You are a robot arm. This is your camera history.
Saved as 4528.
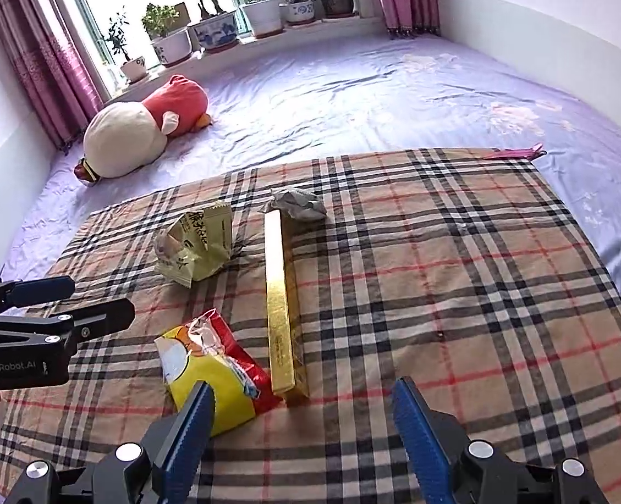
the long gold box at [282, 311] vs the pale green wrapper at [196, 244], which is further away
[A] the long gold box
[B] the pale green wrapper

[B] the pale green wrapper

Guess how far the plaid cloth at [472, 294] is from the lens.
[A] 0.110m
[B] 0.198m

[B] 0.198m

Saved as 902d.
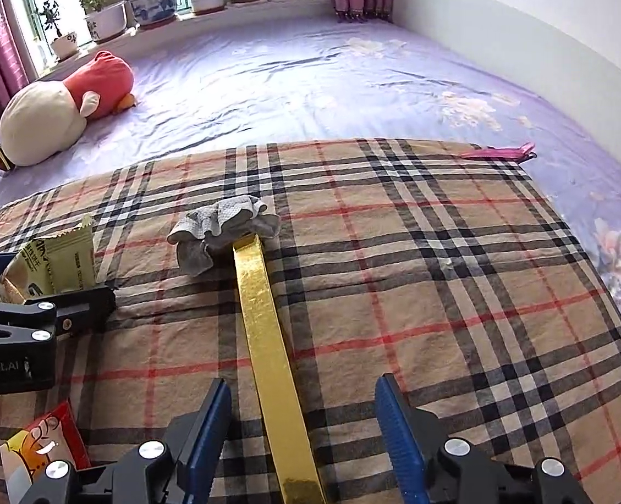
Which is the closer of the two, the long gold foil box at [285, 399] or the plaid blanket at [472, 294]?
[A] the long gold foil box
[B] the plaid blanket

[A] the long gold foil box

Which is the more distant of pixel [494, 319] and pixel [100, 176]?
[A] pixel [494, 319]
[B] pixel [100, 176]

[B] pixel [100, 176]

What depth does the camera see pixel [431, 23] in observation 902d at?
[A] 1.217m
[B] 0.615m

[A] 1.217m

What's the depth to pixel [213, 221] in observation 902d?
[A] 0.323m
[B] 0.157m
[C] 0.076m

[B] 0.157m

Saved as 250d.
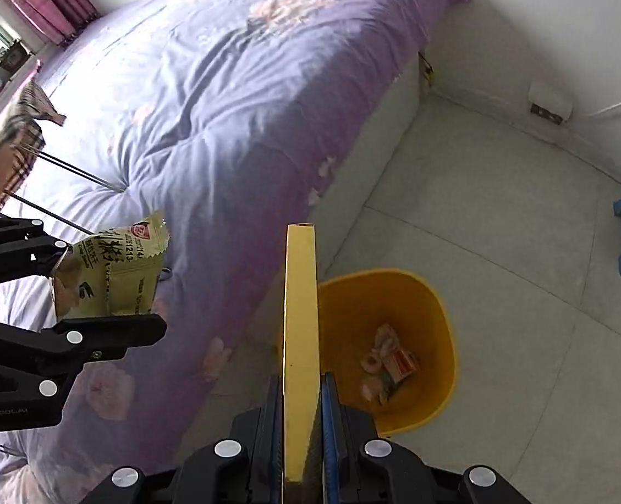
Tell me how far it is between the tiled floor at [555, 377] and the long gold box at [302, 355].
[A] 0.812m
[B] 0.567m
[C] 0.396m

[A] 0.812m

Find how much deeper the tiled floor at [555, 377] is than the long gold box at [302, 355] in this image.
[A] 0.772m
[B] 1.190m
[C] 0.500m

[C] 0.500m

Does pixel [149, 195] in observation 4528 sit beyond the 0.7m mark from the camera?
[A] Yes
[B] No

[B] No

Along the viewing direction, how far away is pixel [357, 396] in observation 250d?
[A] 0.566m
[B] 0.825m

[A] 0.566m

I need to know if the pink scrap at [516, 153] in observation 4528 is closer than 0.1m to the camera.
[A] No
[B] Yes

[A] No

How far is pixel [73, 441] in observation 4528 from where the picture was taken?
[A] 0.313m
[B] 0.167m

[B] 0.167m

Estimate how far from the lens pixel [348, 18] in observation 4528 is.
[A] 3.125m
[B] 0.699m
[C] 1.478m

[C] 1.478m

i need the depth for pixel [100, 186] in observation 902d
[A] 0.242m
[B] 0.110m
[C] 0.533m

[A] 0.242m

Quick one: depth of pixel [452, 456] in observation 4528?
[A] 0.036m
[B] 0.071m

[B] 0.071m

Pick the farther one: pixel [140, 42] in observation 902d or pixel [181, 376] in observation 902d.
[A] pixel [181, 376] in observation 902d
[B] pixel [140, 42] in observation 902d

[B] pixel [140, 42] in observation 902d

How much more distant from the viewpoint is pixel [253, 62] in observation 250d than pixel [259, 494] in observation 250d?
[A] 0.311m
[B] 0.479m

[B] 0.479m

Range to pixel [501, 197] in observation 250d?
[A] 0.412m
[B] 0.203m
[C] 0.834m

[C] 0.834m

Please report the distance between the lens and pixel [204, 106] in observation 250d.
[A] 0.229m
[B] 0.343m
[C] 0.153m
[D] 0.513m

[D] 0.513m

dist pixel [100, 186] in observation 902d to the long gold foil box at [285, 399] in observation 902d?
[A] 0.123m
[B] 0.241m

[B] 0.241m

